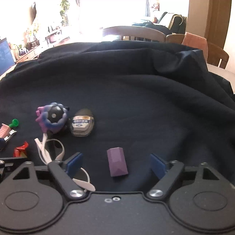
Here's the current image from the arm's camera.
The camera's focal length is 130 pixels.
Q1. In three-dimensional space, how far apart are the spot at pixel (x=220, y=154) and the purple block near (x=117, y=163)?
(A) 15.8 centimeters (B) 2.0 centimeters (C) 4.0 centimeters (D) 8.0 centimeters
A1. A

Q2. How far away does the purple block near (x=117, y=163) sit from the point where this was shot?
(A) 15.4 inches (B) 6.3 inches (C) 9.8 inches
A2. B

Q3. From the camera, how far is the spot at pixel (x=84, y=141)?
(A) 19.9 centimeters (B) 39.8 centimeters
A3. A

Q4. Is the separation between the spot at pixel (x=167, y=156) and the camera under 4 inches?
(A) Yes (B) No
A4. B

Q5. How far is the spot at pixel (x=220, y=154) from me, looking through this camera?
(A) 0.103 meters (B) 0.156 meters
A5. B

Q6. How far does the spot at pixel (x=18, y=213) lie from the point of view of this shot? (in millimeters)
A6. 32 millimeters.

